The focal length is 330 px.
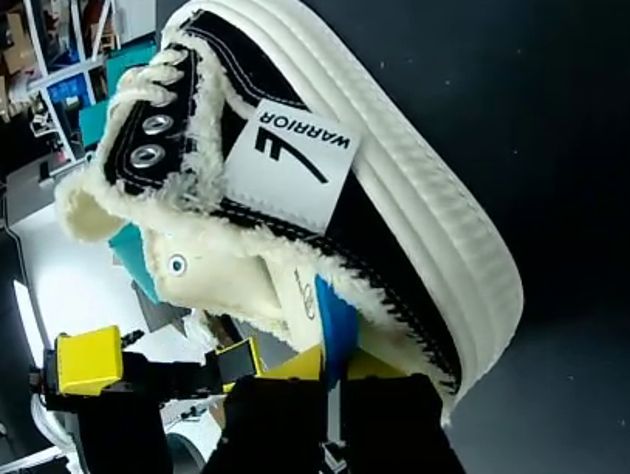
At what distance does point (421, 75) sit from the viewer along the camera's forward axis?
0.317 feet

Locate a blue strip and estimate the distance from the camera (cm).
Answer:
(336,307), 8.9 cm

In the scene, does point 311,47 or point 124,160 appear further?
point 311,47

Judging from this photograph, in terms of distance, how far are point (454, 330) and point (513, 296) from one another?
23mm

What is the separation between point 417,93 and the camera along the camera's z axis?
10.2 centimetres

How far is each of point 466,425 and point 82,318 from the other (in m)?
3.582

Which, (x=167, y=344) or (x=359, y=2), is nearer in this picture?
(x=359, y=2)

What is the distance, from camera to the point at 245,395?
7.2cm

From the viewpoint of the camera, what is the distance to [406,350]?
8.7 cm

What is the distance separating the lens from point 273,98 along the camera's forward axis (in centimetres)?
10.3

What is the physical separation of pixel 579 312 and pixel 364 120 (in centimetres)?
9.5

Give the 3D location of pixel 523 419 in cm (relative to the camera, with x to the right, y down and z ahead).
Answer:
(9.6, 8.7, 11.2)

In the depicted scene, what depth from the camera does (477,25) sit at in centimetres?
7.1

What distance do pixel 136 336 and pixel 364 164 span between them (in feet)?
5.910

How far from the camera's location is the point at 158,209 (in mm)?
77

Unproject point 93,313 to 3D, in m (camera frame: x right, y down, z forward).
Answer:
(-2.256, 0.806, 2.699)

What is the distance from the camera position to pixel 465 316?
82mm

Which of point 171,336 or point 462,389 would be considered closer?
point 462,389
